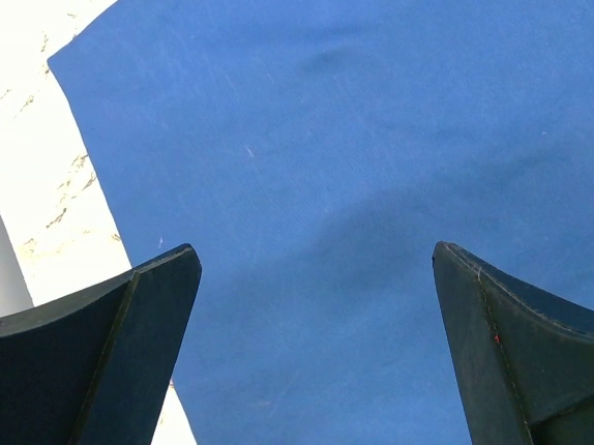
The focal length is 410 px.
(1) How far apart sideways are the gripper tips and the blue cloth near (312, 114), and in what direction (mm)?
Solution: Left 6 mm
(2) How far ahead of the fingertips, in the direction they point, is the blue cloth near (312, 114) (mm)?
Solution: 127 mm
